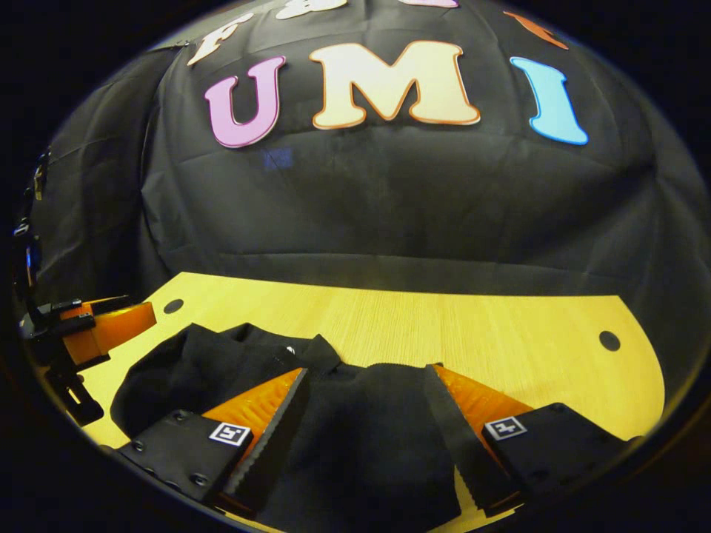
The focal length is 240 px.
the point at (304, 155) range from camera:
50.6 cm
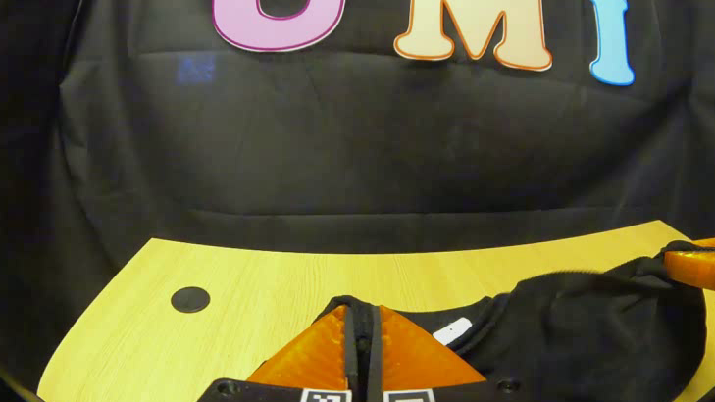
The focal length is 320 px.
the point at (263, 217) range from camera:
55.5 cm
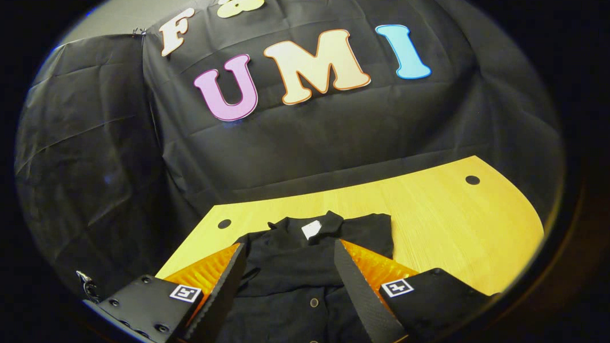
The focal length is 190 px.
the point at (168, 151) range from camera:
81.1 cm
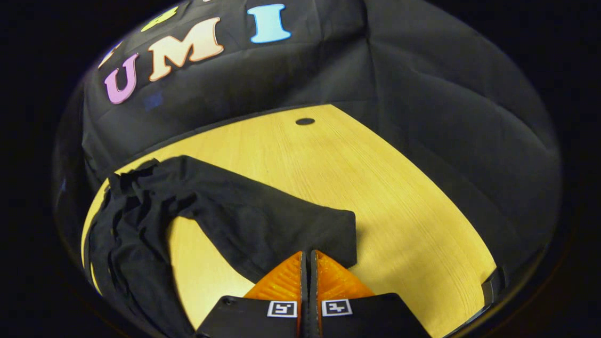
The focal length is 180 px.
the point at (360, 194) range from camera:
23.0 cm
